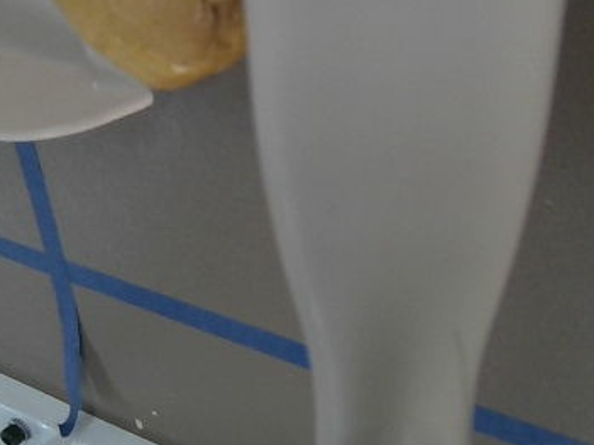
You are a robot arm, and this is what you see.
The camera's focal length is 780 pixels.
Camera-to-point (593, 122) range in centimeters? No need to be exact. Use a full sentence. Point (593, 122) is at a depth of 16 cm.
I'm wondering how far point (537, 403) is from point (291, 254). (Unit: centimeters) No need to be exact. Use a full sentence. Point (291, 254) and point (537, 403) sit about 11 cm from each other.
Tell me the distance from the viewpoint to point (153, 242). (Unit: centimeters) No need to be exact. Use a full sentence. Point (153, 242) is at a depth of 26 cm.
